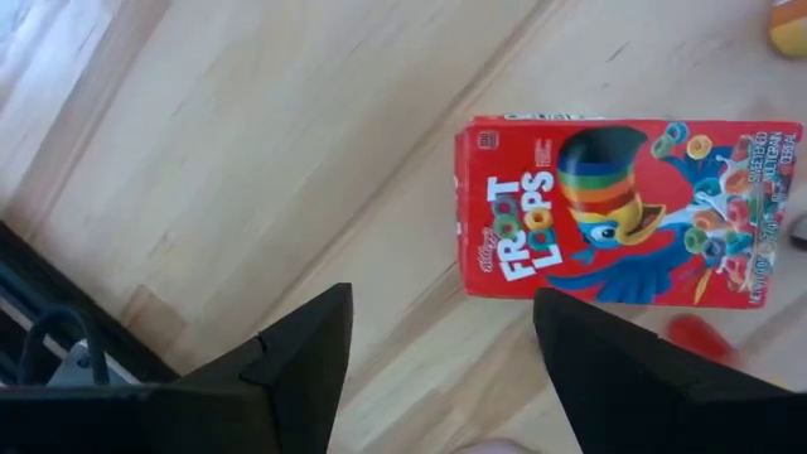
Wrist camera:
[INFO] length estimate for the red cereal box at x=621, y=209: 0.120 m
